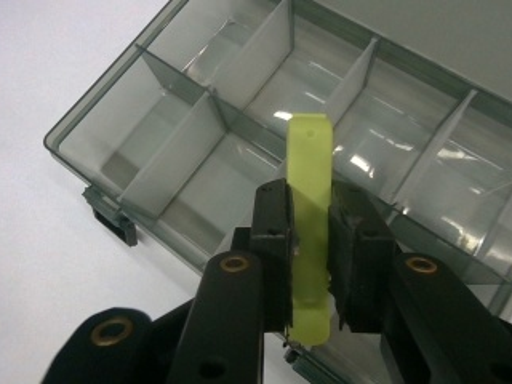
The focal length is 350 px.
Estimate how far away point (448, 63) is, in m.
0.188
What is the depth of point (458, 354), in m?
0.049
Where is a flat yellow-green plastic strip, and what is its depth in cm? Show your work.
Pixel: (311, 160)
Opposite edges: (309, 114), (309, 346)
Size in the image = 346 - 114 = 232 px
Real size ≈ 6.4 cm
Distance from the camera = focal length * real size / size in the image = 350 * 6.4 / 232 = 9.7 cm
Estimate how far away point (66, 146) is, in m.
0.161
